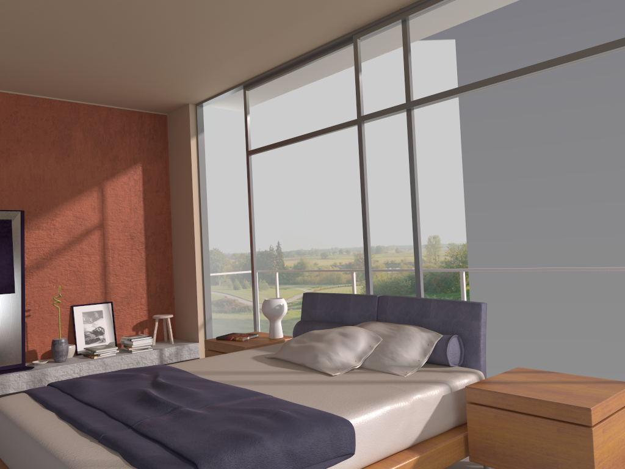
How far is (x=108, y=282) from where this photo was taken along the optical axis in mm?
6374

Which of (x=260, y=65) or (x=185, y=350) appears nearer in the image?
(x=260, y=65)

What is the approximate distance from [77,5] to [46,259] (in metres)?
3.05

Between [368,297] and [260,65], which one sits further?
[260,65]

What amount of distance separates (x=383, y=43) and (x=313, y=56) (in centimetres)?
66

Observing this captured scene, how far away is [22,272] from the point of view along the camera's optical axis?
17.7 feet

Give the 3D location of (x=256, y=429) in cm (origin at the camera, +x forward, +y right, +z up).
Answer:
(218, -22, -78)

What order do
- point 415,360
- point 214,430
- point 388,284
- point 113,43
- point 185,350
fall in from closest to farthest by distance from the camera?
1. point 214,430
2. point 415,360
3. point 113,43
4. point 185,350
5. point 388,284

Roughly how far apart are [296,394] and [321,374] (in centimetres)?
45

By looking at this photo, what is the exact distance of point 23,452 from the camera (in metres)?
2.34

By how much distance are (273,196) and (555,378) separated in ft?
68.8

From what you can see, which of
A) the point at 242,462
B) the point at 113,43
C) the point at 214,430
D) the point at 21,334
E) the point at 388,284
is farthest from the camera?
the point at 388,284

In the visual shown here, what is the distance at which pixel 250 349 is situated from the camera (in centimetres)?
417

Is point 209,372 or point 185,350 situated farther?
point 185,350

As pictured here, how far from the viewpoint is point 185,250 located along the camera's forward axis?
668cm

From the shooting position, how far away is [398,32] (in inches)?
185

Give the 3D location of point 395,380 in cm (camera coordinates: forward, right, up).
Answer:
(297, 46, -80)

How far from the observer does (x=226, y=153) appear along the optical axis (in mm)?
23492

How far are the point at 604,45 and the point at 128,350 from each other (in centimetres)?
533

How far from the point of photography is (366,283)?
456cm

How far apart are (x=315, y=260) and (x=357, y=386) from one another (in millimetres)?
20603

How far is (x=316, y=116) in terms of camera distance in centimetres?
2369

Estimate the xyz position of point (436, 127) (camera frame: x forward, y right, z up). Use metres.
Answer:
(23.86, 5.45, 4.72)
